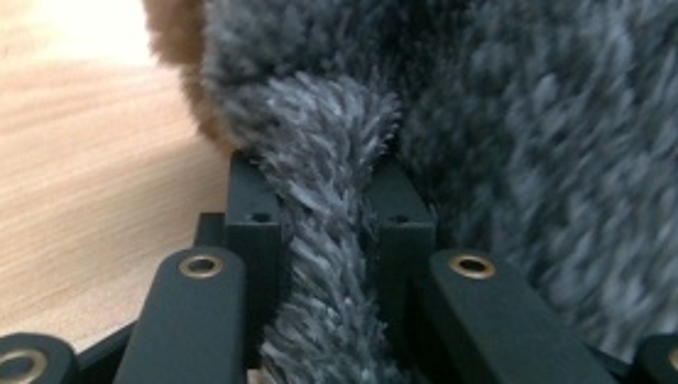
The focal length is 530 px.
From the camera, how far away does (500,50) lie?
0.097m

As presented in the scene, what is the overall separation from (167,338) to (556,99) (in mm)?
74

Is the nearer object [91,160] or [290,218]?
[290,218]

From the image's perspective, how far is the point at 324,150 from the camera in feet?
0.303

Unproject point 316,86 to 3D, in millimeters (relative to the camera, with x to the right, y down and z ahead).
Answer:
(-4, -19, 97)

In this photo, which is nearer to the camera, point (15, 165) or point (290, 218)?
point (290, 218)

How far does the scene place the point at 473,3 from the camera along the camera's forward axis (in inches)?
3.86

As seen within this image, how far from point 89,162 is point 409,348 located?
0.478 feet

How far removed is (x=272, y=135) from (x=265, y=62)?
1.4cm

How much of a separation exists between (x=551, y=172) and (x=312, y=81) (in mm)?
45

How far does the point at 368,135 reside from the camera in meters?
0.098

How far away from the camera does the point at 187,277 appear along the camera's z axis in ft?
0.237

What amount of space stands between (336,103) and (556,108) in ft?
0.122

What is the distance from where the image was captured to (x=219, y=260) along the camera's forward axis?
0.252 ft

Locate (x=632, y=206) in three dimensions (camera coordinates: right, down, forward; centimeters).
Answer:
(4.8, 0.2, 9.4)

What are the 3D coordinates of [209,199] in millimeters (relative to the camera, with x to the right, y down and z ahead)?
(-46, 3, 182)

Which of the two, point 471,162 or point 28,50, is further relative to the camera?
point 28,50

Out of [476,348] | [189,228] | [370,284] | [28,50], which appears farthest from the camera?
[28,50]

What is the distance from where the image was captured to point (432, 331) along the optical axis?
3.06 inches

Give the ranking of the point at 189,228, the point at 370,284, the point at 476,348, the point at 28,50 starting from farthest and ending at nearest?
1. the point at 28,50
2. the point at 189,228
3. the point at 370,284
4. the point at 476,348

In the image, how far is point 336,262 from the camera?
0.086m

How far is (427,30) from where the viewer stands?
102 millimetres
